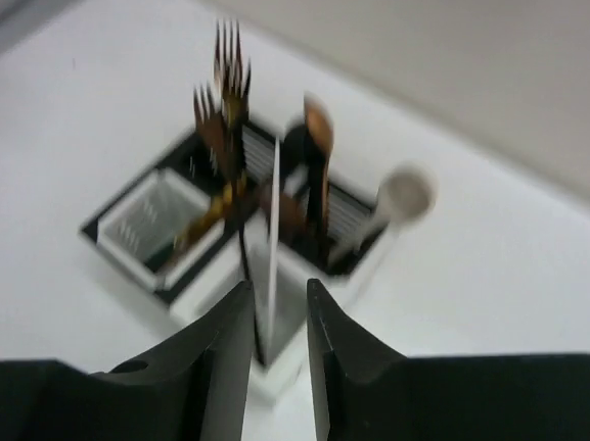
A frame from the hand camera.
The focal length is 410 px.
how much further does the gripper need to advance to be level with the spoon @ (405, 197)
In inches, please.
6.3 in
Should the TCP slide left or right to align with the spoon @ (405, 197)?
right
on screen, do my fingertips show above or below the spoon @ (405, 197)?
below
